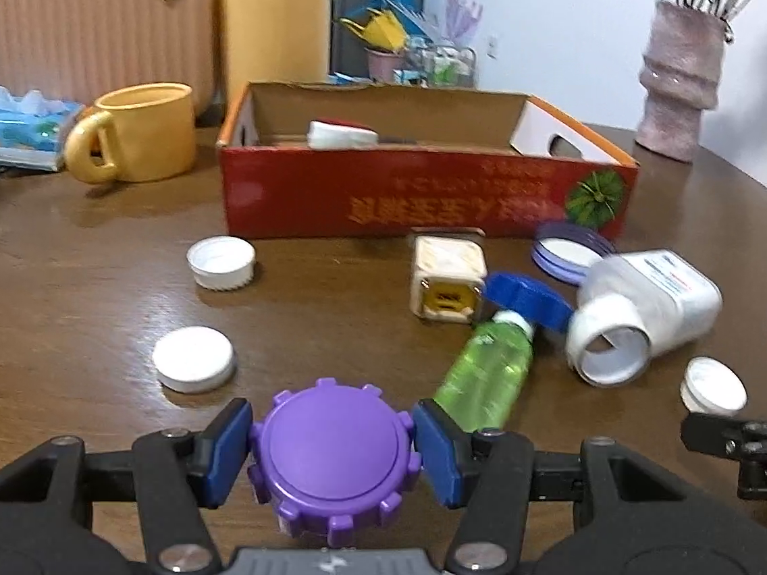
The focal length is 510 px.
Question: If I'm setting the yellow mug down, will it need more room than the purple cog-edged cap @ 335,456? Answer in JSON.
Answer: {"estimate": "yes"}

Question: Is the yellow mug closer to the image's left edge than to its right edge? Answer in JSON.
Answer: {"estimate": "yes"}

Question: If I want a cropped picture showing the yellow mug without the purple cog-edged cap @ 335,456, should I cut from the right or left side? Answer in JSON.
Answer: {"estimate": "right"}

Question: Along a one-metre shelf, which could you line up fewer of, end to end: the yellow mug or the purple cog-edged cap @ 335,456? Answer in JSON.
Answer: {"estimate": "the yellow mug"}

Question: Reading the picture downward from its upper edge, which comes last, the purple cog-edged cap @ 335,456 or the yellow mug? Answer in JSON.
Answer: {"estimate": "the purple cog-edged cap"}

